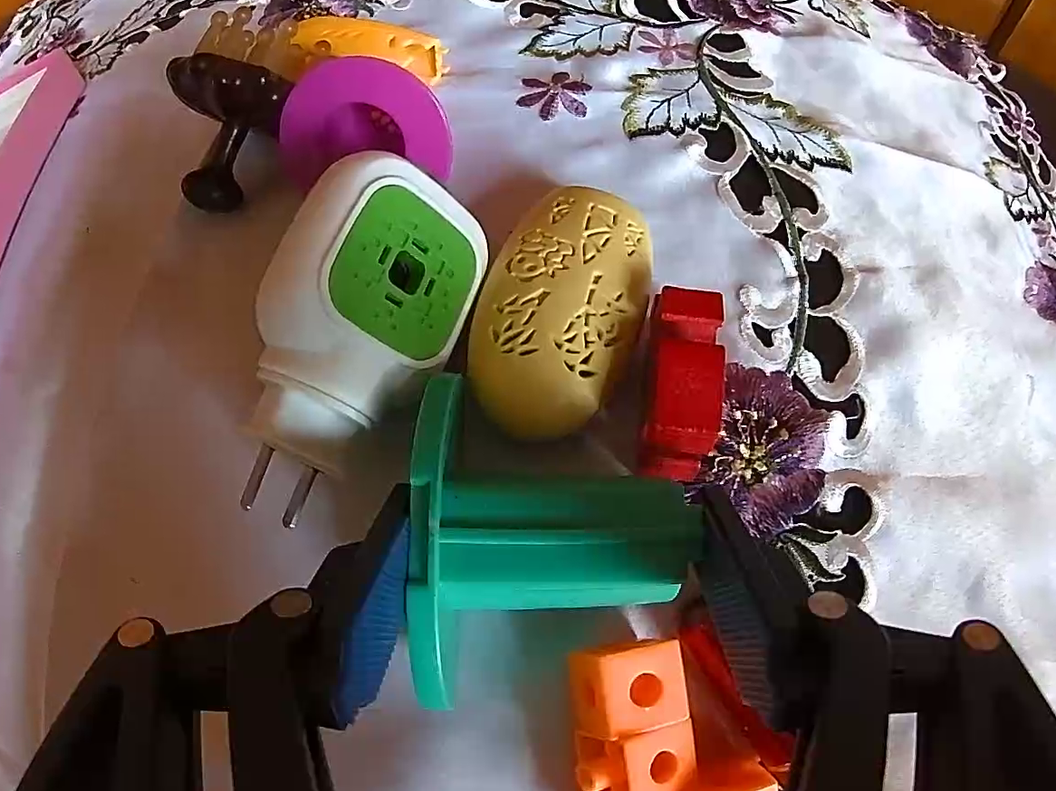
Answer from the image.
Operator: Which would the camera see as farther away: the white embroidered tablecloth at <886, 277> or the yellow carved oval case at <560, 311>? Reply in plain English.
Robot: Looks like the white embroidered tablecloth.
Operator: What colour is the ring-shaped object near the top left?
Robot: It is bright purple.
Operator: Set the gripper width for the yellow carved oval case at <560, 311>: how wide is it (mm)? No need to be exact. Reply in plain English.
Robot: Maybe 41 millimetres.
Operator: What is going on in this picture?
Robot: A black gripper holds a plastic object above a cloth-covered surface scattered with small colourful items, including a plug-in device and some toy-like blocks.
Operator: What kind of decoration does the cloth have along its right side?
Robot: It has embroidered flowers and leaves with cut-out holes.
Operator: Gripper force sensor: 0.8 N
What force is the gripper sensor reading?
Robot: 0.8 N
